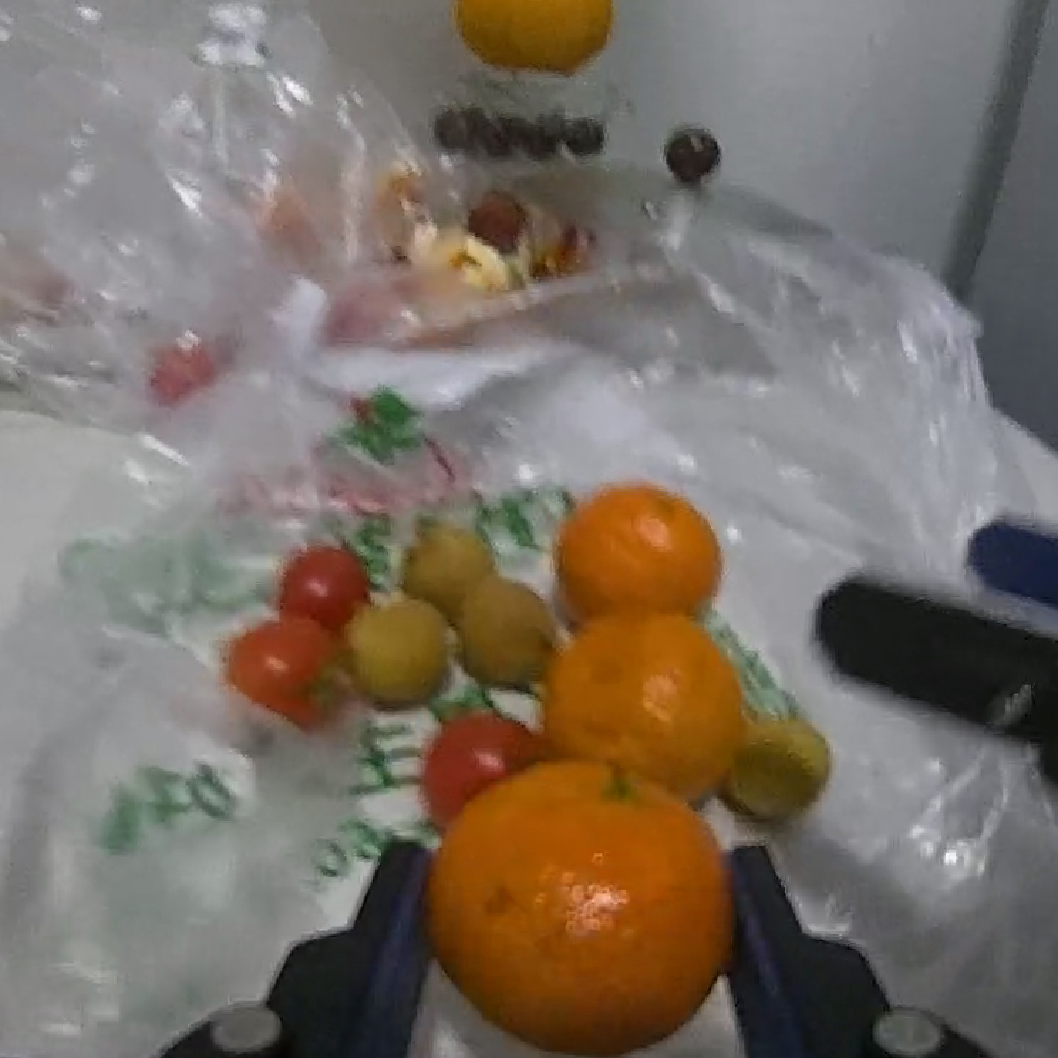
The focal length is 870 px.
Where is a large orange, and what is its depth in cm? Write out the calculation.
Location: (633, 545)
Edge pixels: (554, 555), (719, 544)
Size in pixels = sqrt((719 - 554)**2 + (555 - 544)**2) = 165 px
Real size ~ 4.4 cm
Distance from the camera = focal length * real size / size in pixels = 870 * 4.4 / 165 = 23.2 cm
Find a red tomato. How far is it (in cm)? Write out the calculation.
Location: (475, 750)
Edge pixels: (421, 793), (518, 723)
Size in pixels = sqrt((518 - 421)**2 + (793 - 723)**2) = 120 px
Real size ~ 2.4 cm
Distance from the camera = focal length * real size / size in pixels = 870 * 2.4 / 120 = 17.4 cm
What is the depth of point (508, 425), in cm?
26.2
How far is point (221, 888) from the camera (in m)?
0.162
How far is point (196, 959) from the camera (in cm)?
14.7
